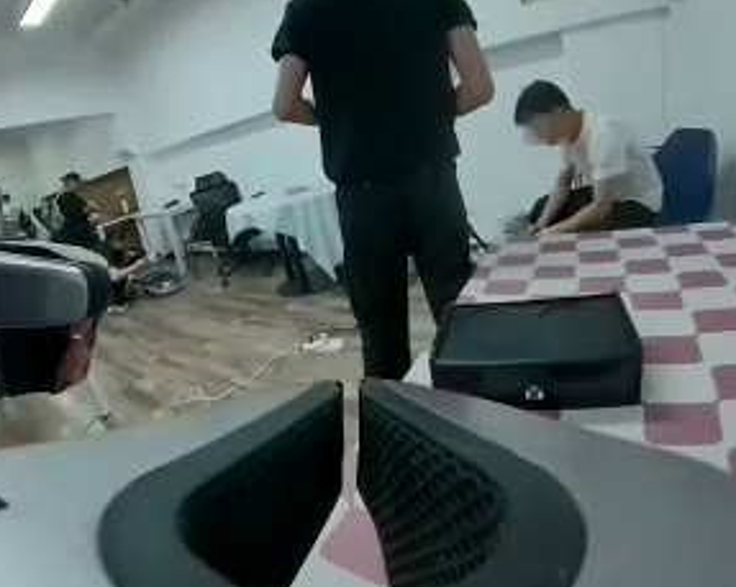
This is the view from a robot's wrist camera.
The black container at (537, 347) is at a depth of 46 cm.
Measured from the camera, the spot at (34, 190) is 506 cm away.
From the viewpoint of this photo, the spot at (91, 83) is 367 cm away.
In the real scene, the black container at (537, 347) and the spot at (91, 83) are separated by 550 cm, point to point.
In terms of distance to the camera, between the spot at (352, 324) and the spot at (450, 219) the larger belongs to the spot at (352, 324).
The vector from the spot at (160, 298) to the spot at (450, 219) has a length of 350 cm.
